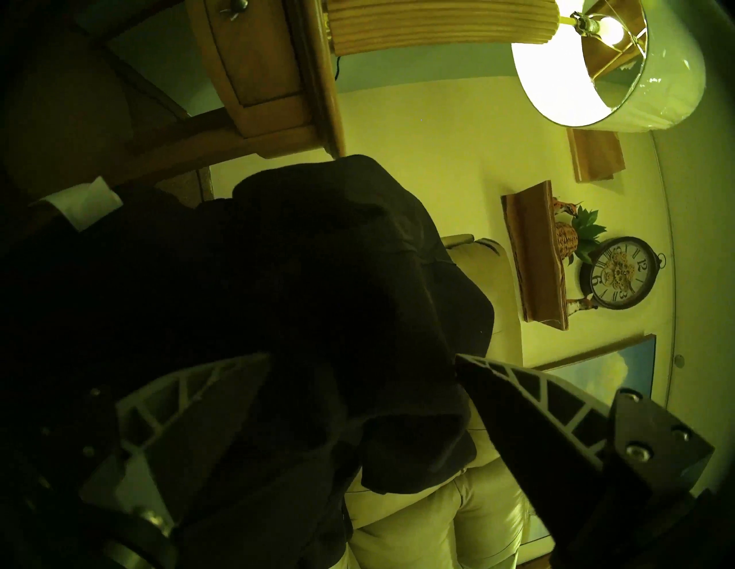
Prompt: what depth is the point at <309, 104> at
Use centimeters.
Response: ~31.3 centimeters

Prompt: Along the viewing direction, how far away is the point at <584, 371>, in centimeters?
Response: ~127.7 centimeters

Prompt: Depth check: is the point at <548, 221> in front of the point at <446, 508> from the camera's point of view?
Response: no

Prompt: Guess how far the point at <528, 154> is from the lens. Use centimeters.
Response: ~125.2 centimeters

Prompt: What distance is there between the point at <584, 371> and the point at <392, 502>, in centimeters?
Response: ~121.3 centimeters

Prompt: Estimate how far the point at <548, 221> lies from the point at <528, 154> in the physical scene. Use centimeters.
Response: ~43.1 centimeters

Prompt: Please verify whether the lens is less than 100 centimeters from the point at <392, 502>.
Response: yes

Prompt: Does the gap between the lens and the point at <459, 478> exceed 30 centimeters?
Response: yes

